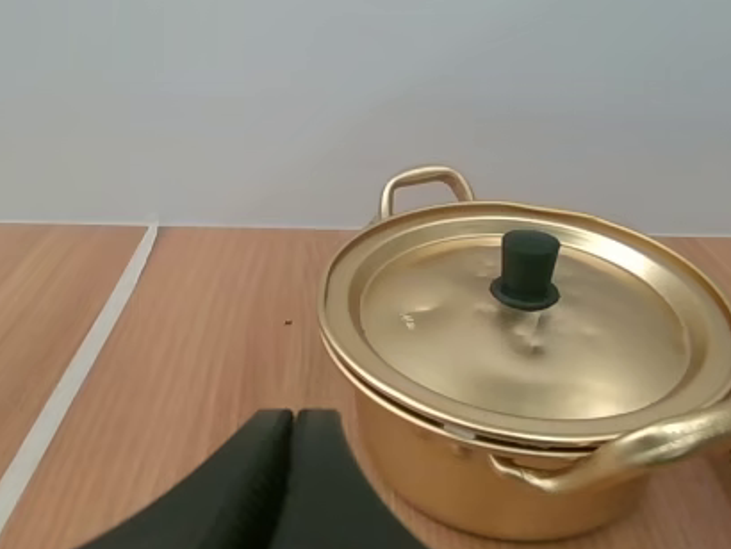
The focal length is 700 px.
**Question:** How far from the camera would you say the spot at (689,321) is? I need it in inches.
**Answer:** Looks like 11.0 in.

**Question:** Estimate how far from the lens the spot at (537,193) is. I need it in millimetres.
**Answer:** 479 mm.

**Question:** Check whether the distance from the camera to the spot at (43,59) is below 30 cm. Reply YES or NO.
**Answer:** NO

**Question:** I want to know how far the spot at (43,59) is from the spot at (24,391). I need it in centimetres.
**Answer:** I'd say 21.7 cm.

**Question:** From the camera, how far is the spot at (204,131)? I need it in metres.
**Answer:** Roughly 0.458 m.

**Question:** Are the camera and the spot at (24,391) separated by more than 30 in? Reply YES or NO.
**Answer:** NO

